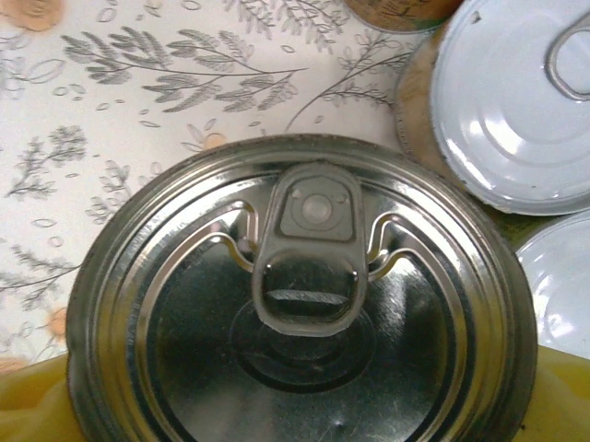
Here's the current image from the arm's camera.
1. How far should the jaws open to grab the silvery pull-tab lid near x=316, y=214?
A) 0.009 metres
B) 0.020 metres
B
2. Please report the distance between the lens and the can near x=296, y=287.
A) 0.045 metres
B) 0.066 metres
B
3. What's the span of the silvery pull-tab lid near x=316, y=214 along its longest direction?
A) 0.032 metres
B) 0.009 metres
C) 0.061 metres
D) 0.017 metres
A
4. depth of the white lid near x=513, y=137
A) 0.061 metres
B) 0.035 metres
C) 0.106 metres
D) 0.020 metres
C
